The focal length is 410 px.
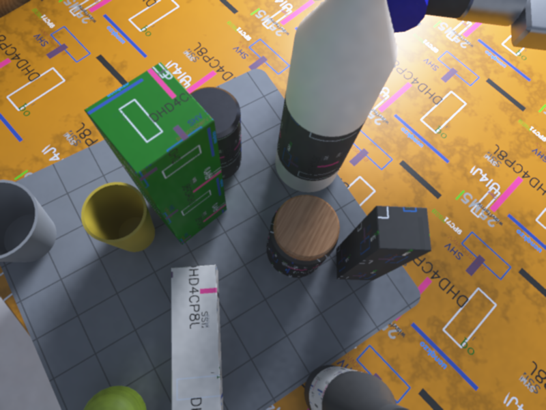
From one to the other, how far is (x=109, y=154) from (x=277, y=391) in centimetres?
36.9

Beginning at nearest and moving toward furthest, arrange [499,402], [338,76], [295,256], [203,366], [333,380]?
[338,76]
[333,380]
[295,256]
[203,366]
[499,402]

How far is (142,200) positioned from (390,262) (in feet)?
0.87

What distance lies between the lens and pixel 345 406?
31.5 centimetres

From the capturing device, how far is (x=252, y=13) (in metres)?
0.64

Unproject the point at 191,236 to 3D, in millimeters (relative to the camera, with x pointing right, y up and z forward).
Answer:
(-102, -39, 511)

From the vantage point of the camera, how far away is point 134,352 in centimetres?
47.0

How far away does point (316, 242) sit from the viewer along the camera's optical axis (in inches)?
16.11

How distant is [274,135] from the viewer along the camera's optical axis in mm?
572

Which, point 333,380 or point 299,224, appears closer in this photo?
point 333,380

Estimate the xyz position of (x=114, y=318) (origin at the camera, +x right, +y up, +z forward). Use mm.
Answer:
(-187, -134, 480)

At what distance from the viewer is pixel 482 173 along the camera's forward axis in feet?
1.88

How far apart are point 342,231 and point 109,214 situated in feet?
0.95

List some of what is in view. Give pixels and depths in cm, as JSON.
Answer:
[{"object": "cup", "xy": [21, 224], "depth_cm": 50.5}, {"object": "box", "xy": [383, 242], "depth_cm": 35.1}]

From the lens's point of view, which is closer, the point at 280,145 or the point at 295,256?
the point at 295,256

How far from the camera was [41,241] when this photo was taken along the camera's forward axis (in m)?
0.46

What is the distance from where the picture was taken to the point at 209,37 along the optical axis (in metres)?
0.62

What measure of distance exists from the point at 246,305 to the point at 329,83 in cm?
28.7
